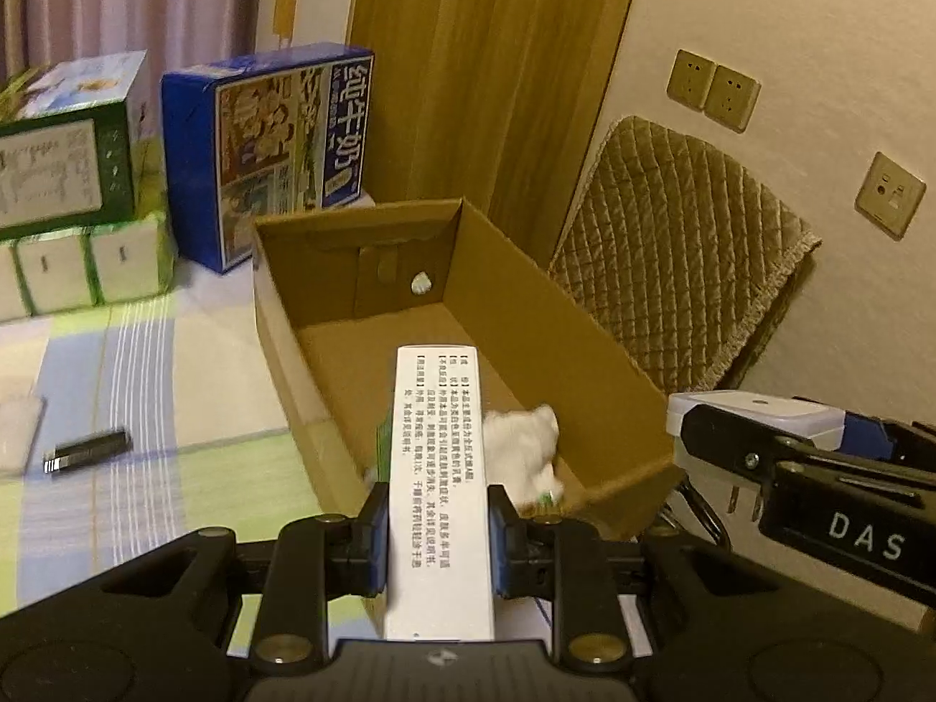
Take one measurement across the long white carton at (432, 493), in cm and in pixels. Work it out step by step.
Actual size ≈ 2.5 cm
Edges: (389, 493), (487, 493)
Apparent size = 487 - 389 = 98 px
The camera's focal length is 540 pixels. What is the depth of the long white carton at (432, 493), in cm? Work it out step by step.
Depth = focal length * actual size / apparent size = 540 * 2.5 / 98 = 13.8 cm
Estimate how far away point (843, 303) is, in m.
0.587
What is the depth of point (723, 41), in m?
0.640
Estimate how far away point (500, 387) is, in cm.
51.6
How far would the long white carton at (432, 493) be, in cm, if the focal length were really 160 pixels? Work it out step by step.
Depth = focal length * actual size / apparent size = 160 * 2.5 / 98 = 4.1 cm
